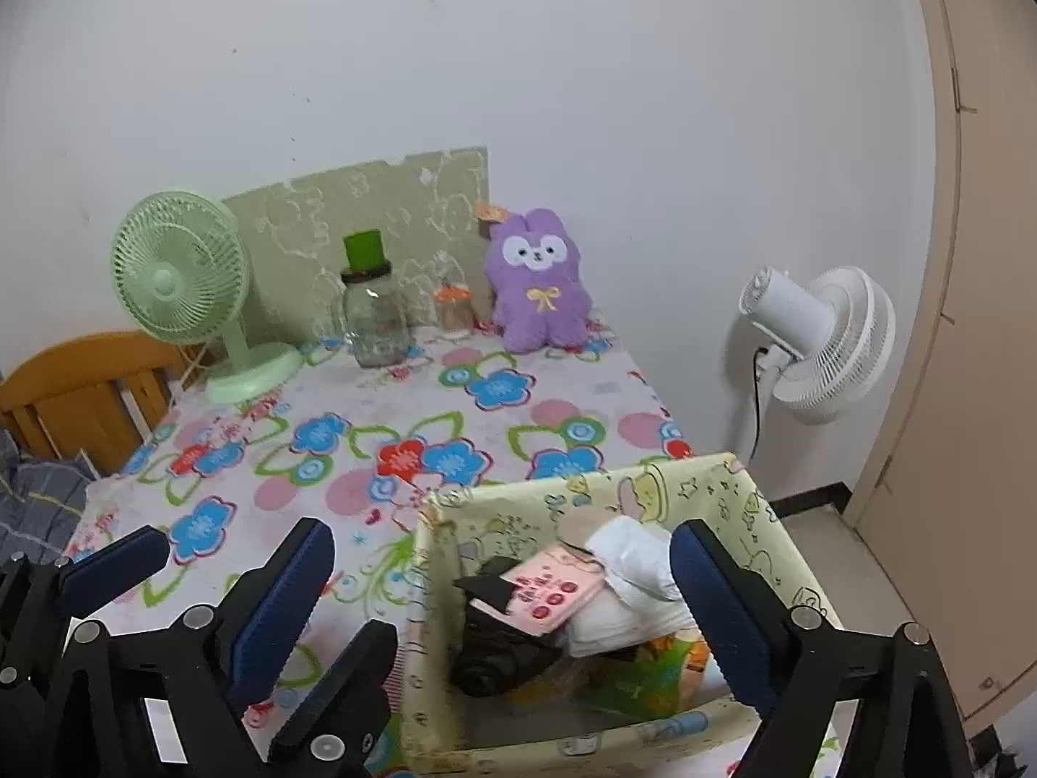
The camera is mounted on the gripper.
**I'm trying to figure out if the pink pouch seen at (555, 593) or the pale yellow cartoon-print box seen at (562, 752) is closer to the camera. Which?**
the pale yellow cartoon-print box

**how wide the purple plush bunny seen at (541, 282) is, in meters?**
0.132 meters

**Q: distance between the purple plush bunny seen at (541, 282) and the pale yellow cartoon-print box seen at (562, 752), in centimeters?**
54.8 centimeters

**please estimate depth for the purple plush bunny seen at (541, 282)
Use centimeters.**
58.8 centimeters

